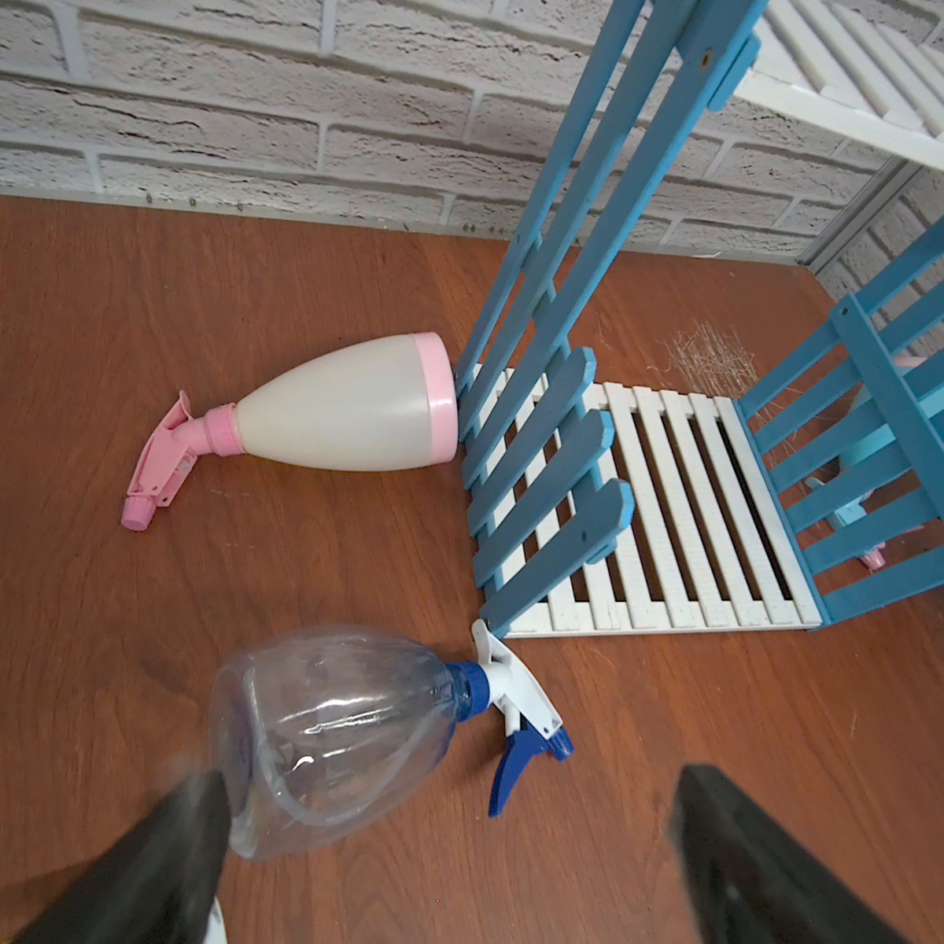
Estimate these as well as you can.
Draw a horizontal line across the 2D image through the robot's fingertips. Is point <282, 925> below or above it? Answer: In the 2D image, point <282, 925> is below the robot's fingertips.
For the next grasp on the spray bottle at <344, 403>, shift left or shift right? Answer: Looks like left.
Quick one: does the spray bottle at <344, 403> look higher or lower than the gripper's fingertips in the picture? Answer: In the picture, the spray bottle at <344, 403> appears higher than the gripper's fingertips.
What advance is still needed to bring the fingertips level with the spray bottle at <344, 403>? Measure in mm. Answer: 248mm from the fingertips.
